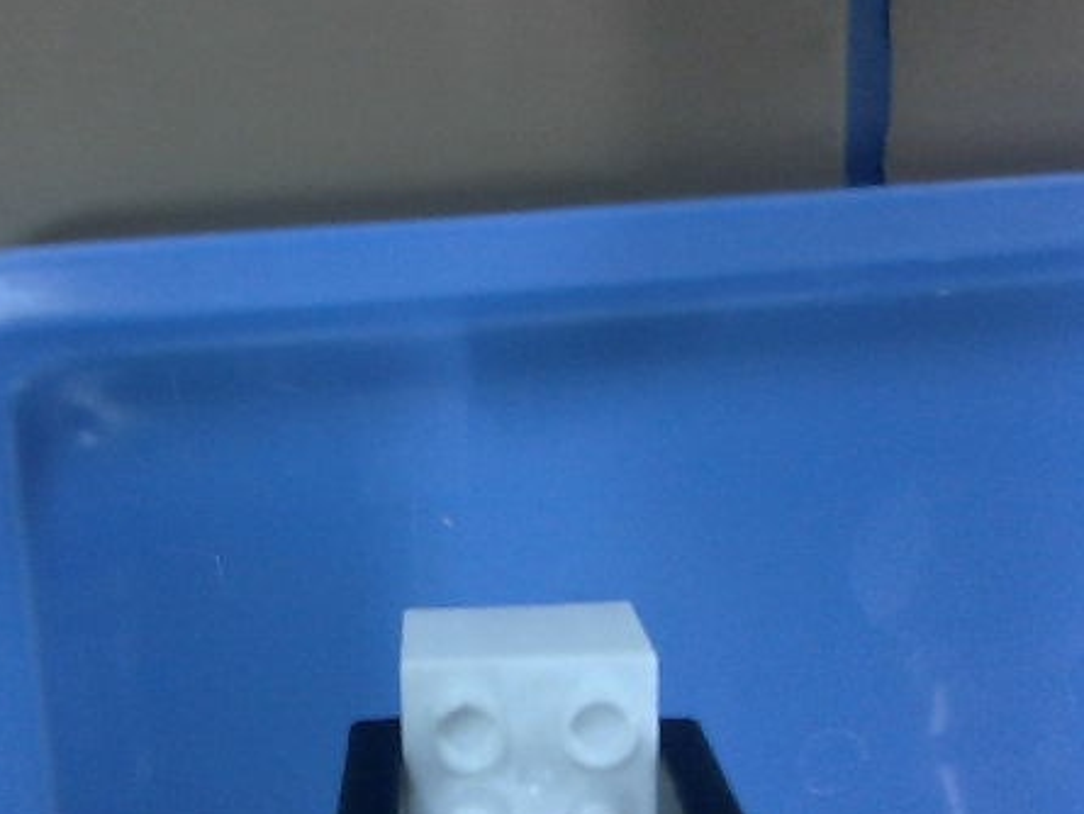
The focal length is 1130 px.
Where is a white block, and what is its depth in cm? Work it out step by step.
Pixel: (529, 703)
Opposite edges: (405, 753), (655, 747)
Apparent size = sqrt((655 - 405)**2 + (753 - 747)**2) = 250 px
True size ~ 3.2 cm
Distance = focal length * true size / apparent size = 1130 * 3.2 / 250 = 14.5 cm
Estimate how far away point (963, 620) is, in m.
0.229
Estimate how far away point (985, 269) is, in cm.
21.6
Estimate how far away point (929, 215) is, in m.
0.211
